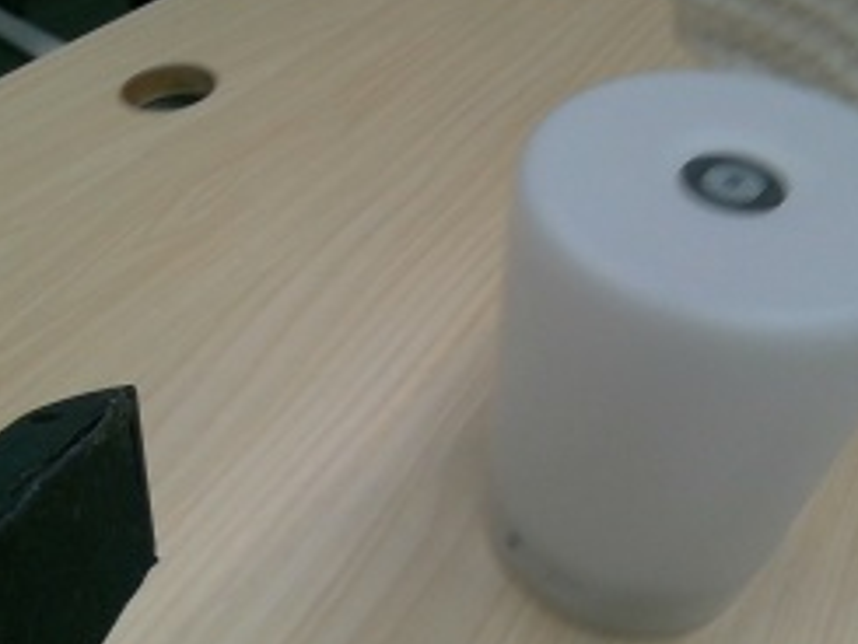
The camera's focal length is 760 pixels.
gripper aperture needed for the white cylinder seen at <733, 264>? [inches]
The white cylinder seen at <733, 264>: about 3.0 in.

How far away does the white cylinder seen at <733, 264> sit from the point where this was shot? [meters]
Estimated at 0.127 m.

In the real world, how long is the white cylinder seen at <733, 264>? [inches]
Somewhere around 5.4 in.

